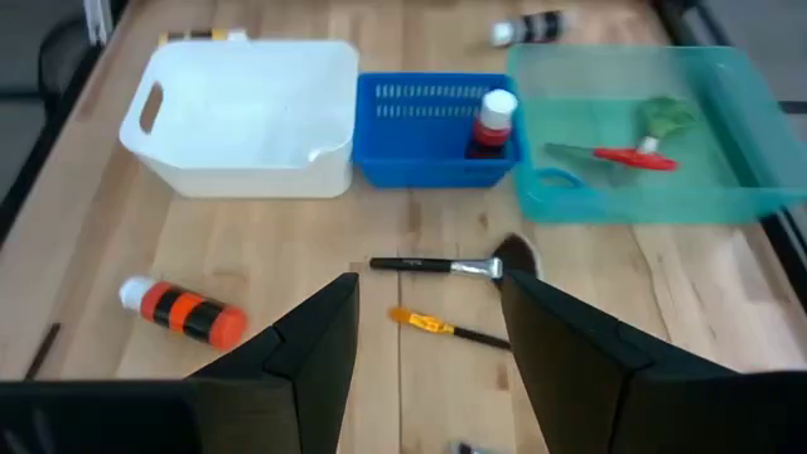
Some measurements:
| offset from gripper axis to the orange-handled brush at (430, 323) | Right 1 centimetre / down 14 centimetres. |
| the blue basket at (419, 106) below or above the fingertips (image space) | Above. |
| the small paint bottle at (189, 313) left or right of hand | Left. |
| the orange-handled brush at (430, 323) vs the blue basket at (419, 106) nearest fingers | The orange-handled brush. |
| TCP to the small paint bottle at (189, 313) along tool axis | 17 centimetres. |
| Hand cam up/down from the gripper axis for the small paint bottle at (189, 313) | Down. |
